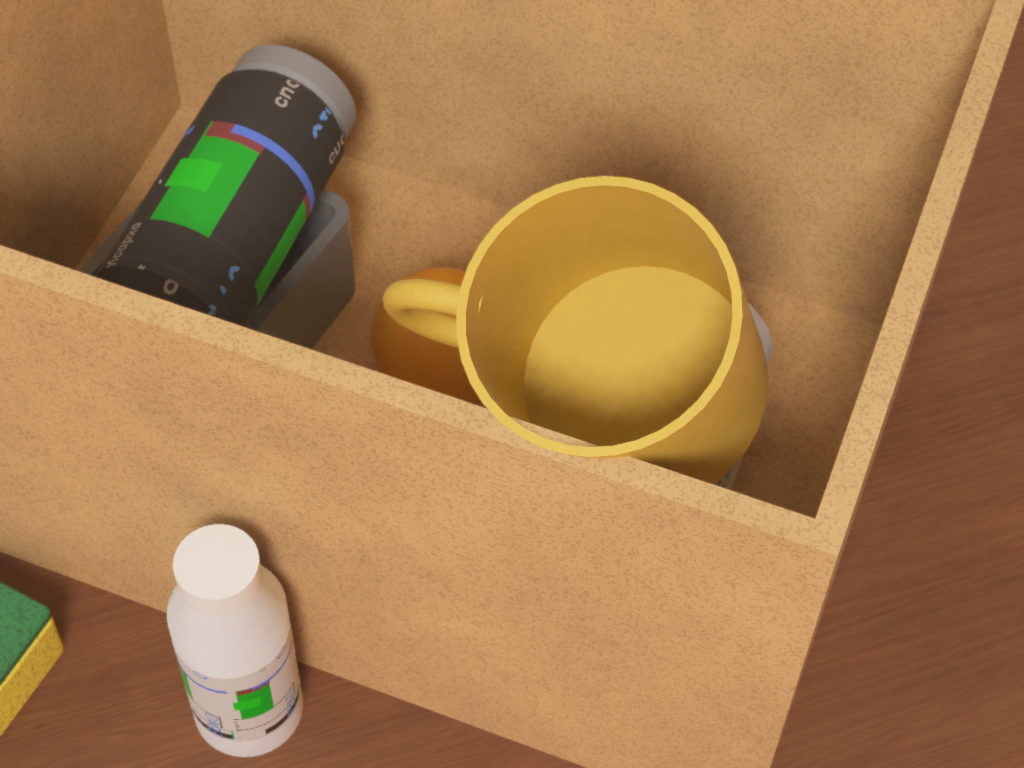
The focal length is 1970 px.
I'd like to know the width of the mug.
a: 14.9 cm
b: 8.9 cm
b

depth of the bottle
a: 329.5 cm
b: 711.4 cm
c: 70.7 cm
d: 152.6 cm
c

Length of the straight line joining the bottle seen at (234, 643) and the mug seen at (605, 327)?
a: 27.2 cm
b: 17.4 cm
b

